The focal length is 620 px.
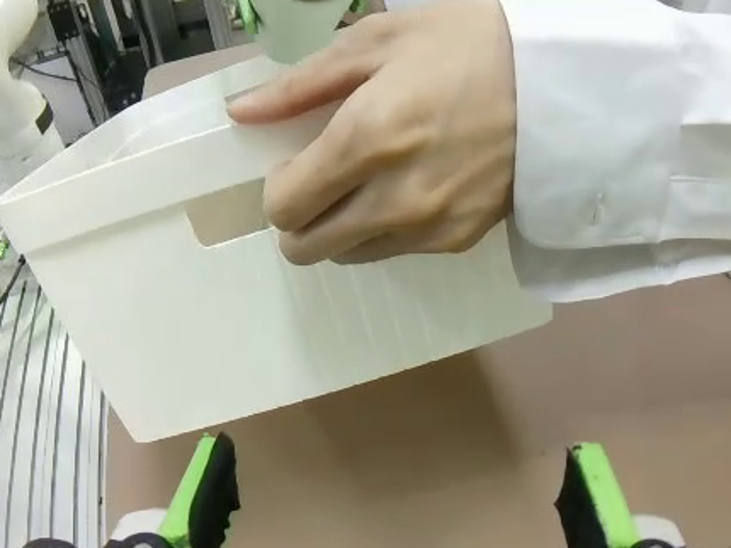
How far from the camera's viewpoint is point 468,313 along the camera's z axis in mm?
318

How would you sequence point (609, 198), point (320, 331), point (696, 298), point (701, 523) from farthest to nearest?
point (696, 298) → point (701, 523) → point (320, 331) → point (609, 198)

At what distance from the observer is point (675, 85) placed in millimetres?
194

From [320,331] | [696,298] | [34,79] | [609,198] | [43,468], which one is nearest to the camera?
[609,198]

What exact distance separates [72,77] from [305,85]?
253.5 cm

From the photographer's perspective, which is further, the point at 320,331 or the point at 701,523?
the point at 701,523

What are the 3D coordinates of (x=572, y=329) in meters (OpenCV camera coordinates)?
(0.182, 0.049, 0.515)

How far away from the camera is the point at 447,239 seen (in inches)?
8.58

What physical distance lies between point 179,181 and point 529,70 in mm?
157

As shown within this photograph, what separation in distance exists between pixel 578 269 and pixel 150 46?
92.10 inches

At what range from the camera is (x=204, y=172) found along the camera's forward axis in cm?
26.0

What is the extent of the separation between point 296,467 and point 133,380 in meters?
0.18

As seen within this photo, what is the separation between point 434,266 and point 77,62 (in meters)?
2.41

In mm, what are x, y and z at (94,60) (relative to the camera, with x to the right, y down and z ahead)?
(-1149, -901, 2291)

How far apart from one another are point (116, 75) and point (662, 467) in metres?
2.68

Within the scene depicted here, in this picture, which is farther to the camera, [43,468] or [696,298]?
[43,468]

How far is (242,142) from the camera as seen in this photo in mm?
254

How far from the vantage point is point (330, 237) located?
220 millimetres

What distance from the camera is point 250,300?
0.980ft

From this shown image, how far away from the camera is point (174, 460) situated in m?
0.46

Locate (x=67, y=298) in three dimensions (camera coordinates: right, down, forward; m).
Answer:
(-0.155, 0.013, 0.289)

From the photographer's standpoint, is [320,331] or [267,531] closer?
[320,331]

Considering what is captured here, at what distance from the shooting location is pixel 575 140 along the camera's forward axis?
0.20 metres
